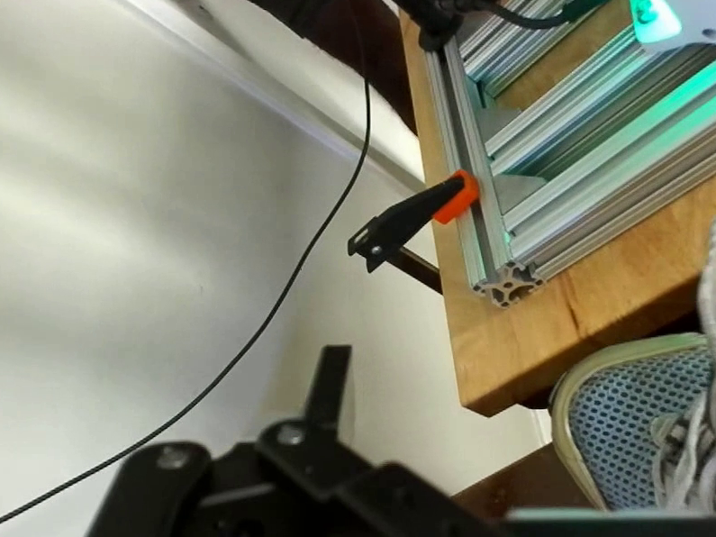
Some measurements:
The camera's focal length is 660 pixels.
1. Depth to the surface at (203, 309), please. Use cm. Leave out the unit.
83.5
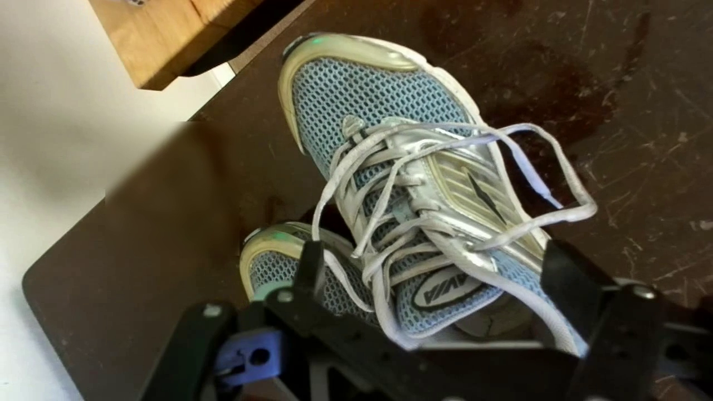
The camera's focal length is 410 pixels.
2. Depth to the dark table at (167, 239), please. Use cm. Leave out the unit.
39.7
